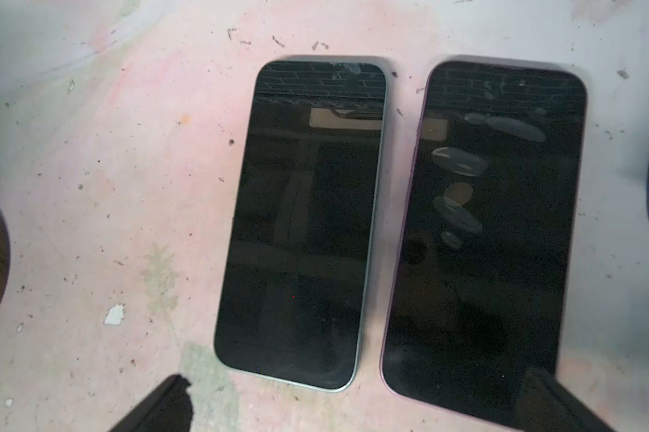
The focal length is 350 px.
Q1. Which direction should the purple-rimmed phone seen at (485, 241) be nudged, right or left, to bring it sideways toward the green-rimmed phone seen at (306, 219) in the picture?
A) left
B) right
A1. A

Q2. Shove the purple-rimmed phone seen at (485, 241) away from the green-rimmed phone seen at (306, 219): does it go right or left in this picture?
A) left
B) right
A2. B

